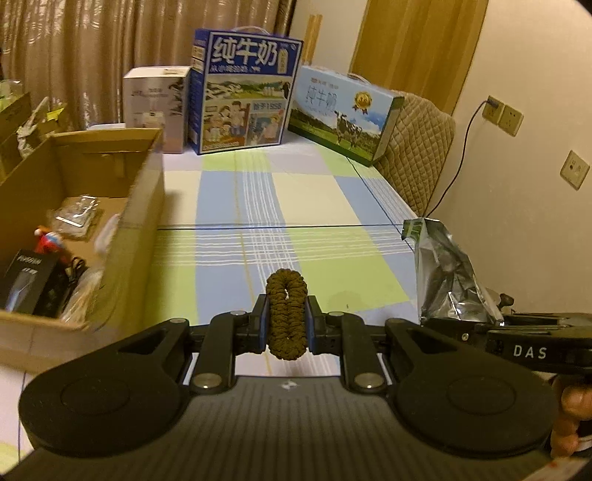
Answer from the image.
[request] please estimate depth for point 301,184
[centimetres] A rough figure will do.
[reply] 57
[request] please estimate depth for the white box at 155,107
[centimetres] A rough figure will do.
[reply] 48
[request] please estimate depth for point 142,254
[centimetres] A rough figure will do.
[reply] 29
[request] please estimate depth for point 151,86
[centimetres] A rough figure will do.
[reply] 45
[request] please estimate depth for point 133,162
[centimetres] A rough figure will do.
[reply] 38
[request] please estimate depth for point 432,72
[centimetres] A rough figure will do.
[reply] 76
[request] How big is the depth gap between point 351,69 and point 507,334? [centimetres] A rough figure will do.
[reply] 61
